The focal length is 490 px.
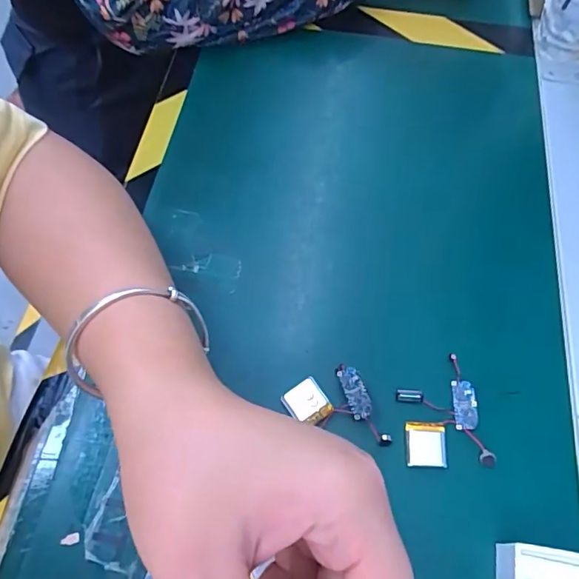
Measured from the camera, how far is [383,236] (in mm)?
353

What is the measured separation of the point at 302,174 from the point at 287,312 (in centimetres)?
11.3

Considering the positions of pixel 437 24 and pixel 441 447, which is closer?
pixel 441 447

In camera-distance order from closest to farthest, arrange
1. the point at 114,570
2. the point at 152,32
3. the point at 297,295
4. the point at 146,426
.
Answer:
the point at 146,426 < the point at 114,570 < the point at 297,295 < the point at 152,32

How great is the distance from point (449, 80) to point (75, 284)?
34.8cm

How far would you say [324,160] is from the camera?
370 millimetres

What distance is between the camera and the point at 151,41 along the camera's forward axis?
40.2 centimetres

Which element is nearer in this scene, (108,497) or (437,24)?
(108,497)

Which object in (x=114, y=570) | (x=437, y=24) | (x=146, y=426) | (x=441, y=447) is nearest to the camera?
(x=146, y=426)

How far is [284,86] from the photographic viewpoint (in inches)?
16.22

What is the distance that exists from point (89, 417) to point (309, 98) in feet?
0.968

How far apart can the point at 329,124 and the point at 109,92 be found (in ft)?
1.000

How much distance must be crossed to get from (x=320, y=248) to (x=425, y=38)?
243mm

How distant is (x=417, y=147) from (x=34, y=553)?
37.2cm

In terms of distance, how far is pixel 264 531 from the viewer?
0.468ft

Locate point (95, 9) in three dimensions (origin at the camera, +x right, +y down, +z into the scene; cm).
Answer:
(-15.0, -21.6, 38.0)

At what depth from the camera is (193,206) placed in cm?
34.3

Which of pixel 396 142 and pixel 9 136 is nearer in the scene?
pixel 9 136

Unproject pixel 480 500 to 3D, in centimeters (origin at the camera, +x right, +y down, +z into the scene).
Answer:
(10.2, 11.2, 26.2)

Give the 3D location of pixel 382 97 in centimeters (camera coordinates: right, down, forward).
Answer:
(7.6, -15.8, 40.5)

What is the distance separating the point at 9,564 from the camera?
24.2 cm

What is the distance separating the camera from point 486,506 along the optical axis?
26.1 centimetres

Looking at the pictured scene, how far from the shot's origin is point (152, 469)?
0.506 feet
